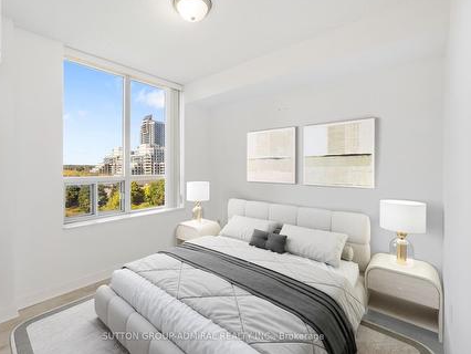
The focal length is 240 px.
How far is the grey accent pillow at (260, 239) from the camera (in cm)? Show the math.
Edge pixels: (261, 230), (257, 247)
True size ~ 20.6 cm
Apparent size = sqrt((261 - 257)**2 + (247 - 230)**2) = 17 px
Distance from the camera = focal length * true size / apparent size = 240 * 20.6 / 17 = 290.8 cm
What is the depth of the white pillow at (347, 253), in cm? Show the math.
Edge pixels: (347, 245), (347, 261)
True size ~ 16.9 cm
Apparent size = 261 - 245 = 16 px
Distance from the camera = focal length * true size / apparent size = 240 * 16.9 / 16 = 253.5 cm
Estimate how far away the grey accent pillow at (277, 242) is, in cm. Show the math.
Edge pixels: (266, 242), (286, 245)
True size ~ 22.2 cm
Apparent size = sqrt((286 - 266)**2 + (245 - 242)**2) = 20 px
Distance from the camera = focal length * true size / apparent size = 240 * 22.2 / 20 = 266.4 cm
